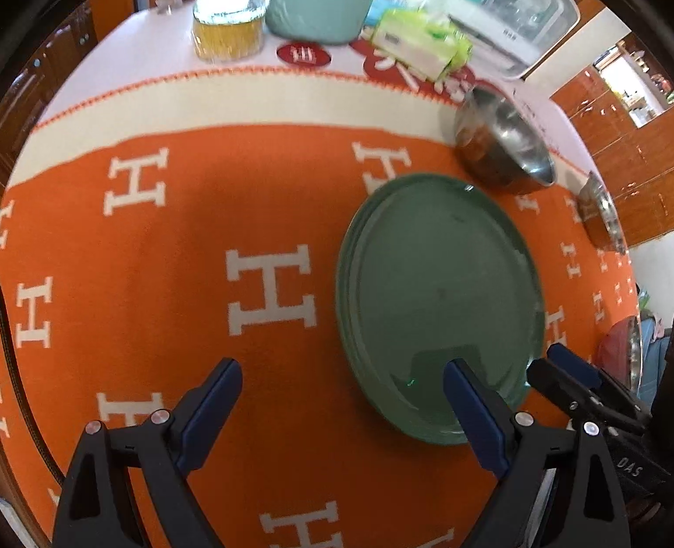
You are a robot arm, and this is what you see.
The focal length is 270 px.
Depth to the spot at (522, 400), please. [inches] The depth is 5.6 in.
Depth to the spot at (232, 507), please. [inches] The depth is 3.8 in.
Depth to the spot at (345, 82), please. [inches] The depth is 8.0 in.
